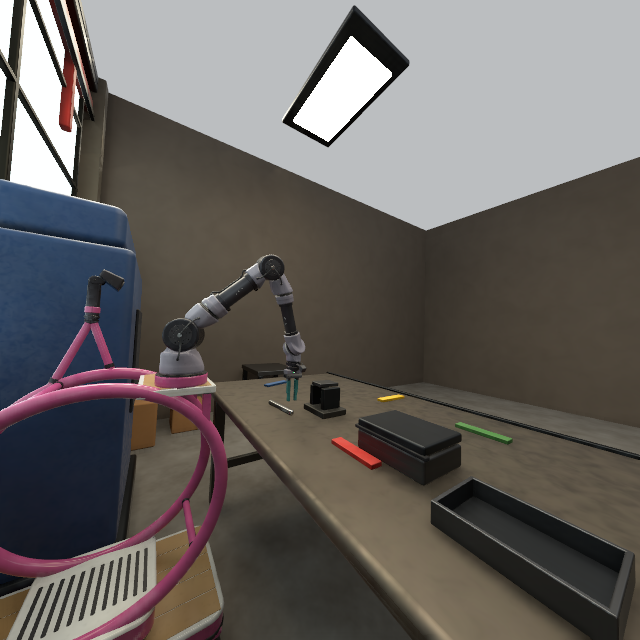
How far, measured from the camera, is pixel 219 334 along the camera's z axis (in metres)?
3.649

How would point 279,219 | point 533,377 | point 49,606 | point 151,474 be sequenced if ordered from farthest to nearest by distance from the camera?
point 533,377, point 279,219, point 151,474, point 49,606

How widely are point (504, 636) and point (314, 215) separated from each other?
4911mm

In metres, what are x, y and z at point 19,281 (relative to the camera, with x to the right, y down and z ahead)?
(-1.234, -0.158, 1.018)

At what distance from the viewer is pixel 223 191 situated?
3.713 metres

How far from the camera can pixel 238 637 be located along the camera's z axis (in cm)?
98.2

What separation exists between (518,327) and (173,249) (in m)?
6.112

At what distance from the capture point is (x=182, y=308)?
338.7cm

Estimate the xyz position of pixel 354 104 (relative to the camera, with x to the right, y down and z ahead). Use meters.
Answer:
(0.400, -2.498, 2.873)

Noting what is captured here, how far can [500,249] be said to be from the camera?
5141 millimetres

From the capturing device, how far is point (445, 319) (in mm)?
6026

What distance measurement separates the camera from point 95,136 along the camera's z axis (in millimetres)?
2778

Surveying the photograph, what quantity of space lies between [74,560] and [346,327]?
4374 millimetres

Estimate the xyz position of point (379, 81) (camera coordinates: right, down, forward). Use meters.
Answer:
(0.624, -2.502, 2.600)

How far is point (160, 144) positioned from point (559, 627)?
4.702m

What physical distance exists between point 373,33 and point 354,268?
3303 millimetres

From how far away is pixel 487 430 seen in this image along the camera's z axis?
1.075 metres

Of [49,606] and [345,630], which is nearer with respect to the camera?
[49,606]

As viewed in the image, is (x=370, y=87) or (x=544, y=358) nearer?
(x=370, y=87)

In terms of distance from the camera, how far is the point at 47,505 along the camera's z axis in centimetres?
105.2

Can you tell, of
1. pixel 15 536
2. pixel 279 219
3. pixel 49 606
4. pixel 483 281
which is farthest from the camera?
pixel 483 281

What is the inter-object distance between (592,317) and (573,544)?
530.7 centimetres

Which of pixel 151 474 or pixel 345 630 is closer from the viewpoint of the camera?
pixel 345 630
